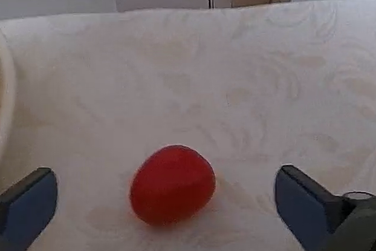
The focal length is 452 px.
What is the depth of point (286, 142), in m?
0.205
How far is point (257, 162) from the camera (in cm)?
19.9
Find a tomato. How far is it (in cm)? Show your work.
Location: (171, 183)
Endpoints: (139, 219), (202, 156)
Span in the image = √((202 - 139)² + (219 - 156)²) = 89 px
True span ≈ 3.6 cm
Distance = focal length · true span / span in the image = 452 · 3.6 / 89 = 18.3 cm
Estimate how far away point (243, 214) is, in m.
0.183
